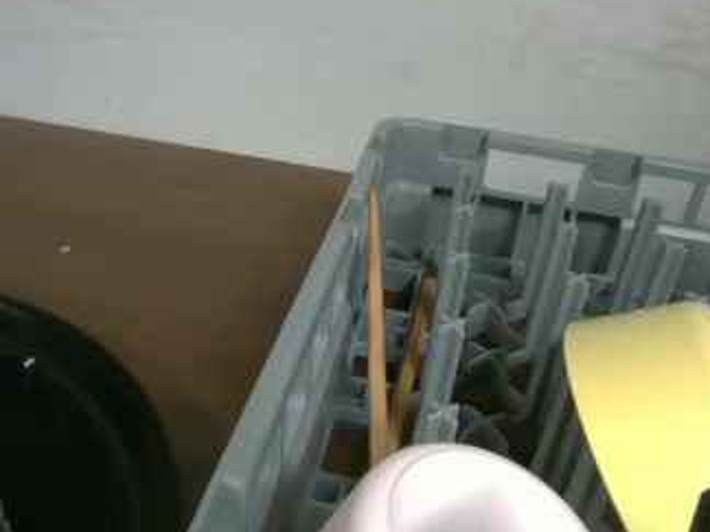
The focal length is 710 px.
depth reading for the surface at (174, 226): 21 in.
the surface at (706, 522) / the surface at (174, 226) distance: 19 in.
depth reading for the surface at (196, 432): 14 in.
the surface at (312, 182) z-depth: 24 in.
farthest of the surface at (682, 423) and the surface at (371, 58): The surface at (371, 58).
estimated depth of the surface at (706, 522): 4 in.
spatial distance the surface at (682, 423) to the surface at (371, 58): 18 in.
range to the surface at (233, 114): 25 in.
